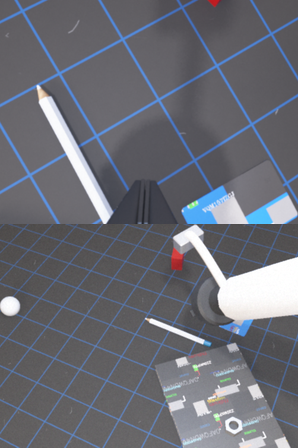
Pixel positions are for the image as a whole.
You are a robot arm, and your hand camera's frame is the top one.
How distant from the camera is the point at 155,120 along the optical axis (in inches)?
7.30

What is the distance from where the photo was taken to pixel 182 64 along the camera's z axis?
0.19 meters

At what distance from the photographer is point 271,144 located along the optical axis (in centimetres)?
18.9

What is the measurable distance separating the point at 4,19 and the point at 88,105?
0.10 metres

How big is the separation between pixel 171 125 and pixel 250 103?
70 millimetres

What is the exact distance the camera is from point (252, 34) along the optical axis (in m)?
0.20

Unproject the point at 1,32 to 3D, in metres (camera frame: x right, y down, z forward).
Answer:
(-0.116, -0.063, 0.184)

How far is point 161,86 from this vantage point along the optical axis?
0.19m

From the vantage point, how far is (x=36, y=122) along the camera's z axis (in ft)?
0.59

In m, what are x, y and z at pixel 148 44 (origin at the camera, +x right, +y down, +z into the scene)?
(0.000, -0.056, 0.190)

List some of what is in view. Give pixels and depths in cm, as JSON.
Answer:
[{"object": "pencil", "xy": [74, 155], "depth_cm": 17.1}, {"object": "card", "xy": [239, 213], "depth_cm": 18.2}]

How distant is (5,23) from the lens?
185mm

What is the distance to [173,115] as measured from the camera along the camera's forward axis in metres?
0.19
